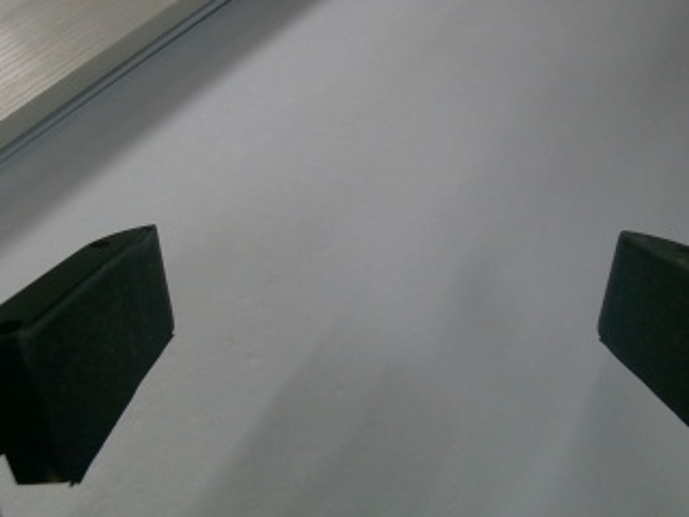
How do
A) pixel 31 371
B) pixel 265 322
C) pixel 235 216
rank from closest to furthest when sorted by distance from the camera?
pixel 31 371 < pixel 265 322 < pixel 235 216

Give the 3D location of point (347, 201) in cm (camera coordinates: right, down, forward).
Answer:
(0.1, -2.1, 17.3)

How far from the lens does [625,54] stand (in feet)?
0.664

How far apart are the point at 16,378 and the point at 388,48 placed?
7.93 inches

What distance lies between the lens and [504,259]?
155 millimetres

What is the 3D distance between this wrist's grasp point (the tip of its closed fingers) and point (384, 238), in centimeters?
5.3

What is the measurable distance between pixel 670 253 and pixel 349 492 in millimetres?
95

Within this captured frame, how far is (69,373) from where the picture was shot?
0.071 meters

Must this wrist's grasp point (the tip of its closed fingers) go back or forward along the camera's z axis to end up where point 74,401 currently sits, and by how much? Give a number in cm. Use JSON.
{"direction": "back", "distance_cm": 4.0}

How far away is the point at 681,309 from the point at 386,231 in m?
0.105

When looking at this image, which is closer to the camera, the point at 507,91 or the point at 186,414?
the point at 186,414

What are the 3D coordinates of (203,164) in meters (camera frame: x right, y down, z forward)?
(-0.056, -0.037, 0.188)

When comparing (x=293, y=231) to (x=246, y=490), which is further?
(x=293, y=231)

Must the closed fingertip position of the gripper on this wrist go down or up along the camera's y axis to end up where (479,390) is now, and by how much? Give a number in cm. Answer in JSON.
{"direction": "down", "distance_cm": 3.6}

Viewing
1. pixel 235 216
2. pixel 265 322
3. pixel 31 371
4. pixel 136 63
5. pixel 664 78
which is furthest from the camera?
pixel 136 63

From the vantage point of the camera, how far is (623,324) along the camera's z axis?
0.078 m

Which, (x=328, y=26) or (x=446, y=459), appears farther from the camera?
(x=328, y=26)

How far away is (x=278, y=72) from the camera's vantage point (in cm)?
21.4

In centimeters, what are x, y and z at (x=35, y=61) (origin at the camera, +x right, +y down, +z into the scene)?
(-13.7, -8.8, 20.9)

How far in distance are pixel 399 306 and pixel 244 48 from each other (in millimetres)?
154

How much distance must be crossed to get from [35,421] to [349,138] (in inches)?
5.88

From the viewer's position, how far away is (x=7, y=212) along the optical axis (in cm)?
18.3

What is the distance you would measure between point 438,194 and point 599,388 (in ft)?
0.270

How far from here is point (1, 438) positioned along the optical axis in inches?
2.63

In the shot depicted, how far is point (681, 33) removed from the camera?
20.7 centimetres

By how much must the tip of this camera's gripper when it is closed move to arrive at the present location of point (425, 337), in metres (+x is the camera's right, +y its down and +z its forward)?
(0.013, 0.022, 0.032)

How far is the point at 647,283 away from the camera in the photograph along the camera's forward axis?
0.072 meters
